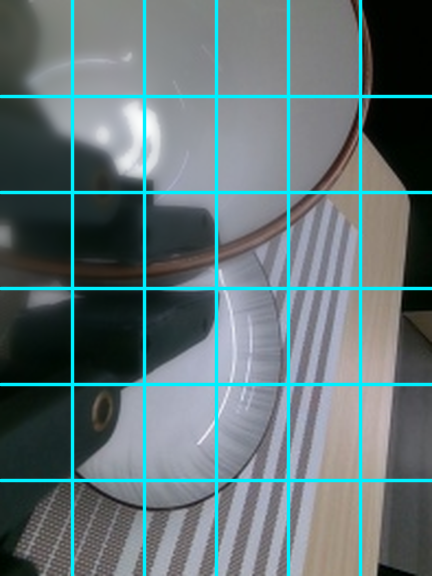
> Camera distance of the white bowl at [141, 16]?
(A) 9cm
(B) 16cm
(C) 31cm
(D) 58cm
(B)
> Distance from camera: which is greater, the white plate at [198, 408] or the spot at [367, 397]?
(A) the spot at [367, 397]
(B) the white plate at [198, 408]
(A)
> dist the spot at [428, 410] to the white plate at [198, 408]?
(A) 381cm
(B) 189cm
(B)
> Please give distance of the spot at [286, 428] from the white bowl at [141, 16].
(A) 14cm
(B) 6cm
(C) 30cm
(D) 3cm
(C)
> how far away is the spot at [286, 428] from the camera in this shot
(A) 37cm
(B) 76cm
(A)
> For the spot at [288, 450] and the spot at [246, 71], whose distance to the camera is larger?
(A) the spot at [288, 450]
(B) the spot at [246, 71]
(A)
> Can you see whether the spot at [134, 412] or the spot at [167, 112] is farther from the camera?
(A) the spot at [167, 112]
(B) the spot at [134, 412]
(B)
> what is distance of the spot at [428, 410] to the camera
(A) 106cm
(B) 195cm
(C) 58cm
(B)
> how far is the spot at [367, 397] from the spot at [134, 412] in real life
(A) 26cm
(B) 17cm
(A)
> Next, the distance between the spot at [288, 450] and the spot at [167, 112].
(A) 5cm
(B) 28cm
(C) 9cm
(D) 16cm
(B)
